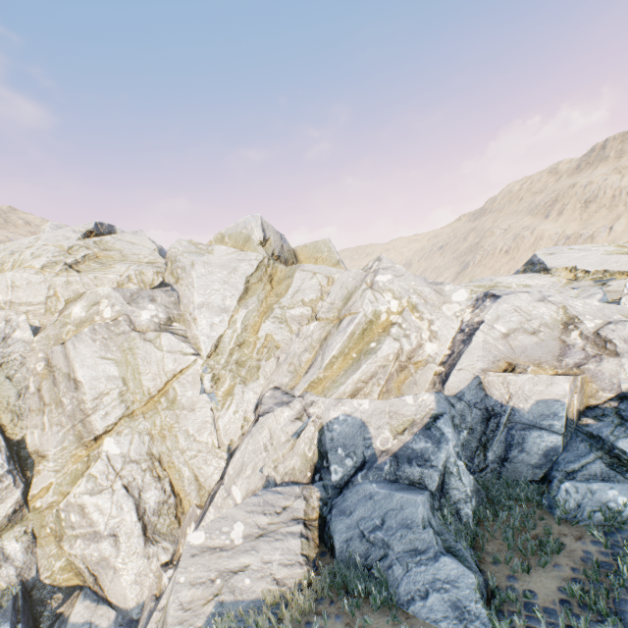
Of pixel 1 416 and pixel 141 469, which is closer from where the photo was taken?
pixel 141 469

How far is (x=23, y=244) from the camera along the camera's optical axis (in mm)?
20562

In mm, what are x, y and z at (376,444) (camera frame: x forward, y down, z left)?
(9344, 3869, -1854)

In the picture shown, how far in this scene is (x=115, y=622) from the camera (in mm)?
11867

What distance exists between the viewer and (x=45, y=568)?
13492mm

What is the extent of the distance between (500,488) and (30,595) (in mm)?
18702

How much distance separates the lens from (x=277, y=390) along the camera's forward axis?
14.0m

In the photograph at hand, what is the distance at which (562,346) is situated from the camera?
10.9 meters

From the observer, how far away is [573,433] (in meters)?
8.70

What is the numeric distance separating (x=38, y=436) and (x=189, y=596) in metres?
14.4

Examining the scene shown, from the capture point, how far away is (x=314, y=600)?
20.0 feet

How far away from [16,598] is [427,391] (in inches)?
712

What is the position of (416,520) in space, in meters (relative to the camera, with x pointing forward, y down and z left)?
(6.80, 4.47, -2.22)

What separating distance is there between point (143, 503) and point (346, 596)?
36.3ft

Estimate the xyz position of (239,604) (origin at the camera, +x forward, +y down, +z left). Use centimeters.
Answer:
(604, 559, 142)

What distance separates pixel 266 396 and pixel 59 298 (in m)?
14.2

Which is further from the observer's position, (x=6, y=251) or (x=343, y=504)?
(x=6, y=251)

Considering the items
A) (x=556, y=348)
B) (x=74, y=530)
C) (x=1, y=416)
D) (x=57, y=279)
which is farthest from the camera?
(x=57, y=279)

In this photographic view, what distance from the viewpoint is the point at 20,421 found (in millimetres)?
15695

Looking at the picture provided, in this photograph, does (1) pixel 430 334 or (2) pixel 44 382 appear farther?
(2) pixel 44 382

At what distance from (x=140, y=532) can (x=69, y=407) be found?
7012 millimetres

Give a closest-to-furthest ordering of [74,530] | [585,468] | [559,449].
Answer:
1. [585,468]
2. [559,449]
3. [74,530]

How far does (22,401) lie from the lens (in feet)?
52.7
